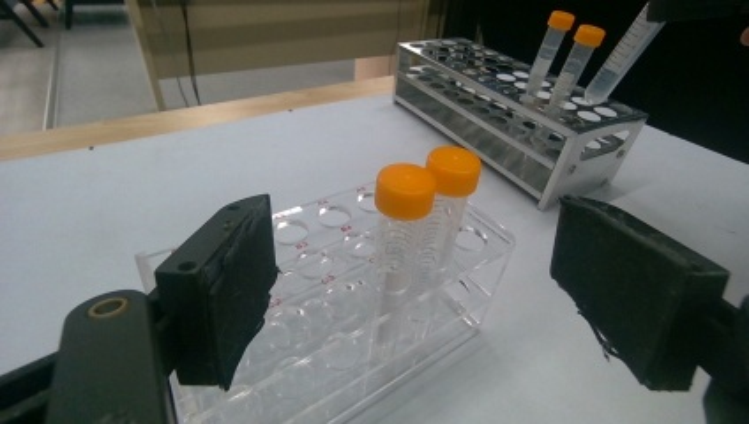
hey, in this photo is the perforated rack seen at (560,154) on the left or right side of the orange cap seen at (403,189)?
right

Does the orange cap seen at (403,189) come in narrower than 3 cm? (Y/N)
Y.

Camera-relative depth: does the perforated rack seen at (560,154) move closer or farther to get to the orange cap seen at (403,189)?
closer

